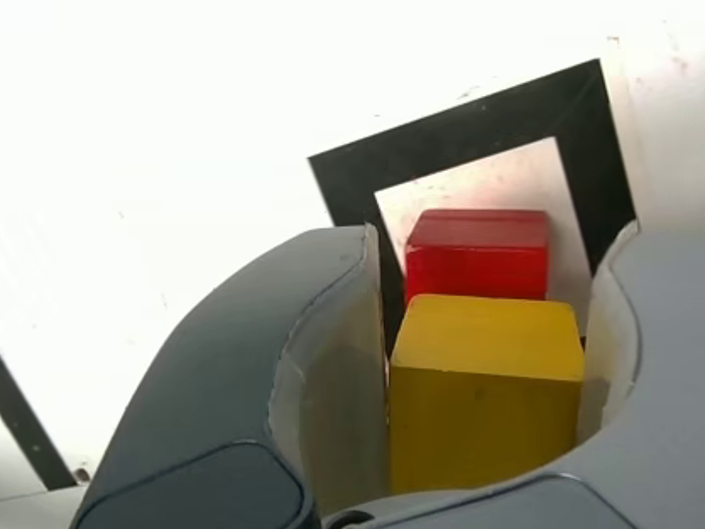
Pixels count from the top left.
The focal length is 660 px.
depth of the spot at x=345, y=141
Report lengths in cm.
22.3
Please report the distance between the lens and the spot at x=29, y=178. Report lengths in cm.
25.8
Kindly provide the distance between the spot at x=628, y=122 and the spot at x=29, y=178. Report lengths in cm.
21.6
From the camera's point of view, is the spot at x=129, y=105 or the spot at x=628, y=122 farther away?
spot at x=129, y=105
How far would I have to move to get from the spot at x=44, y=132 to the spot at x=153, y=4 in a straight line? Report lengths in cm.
6.6
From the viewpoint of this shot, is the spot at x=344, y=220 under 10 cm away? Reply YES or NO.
NO
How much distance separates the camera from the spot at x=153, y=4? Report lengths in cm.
22.3
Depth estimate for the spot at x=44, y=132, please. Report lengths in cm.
24.9
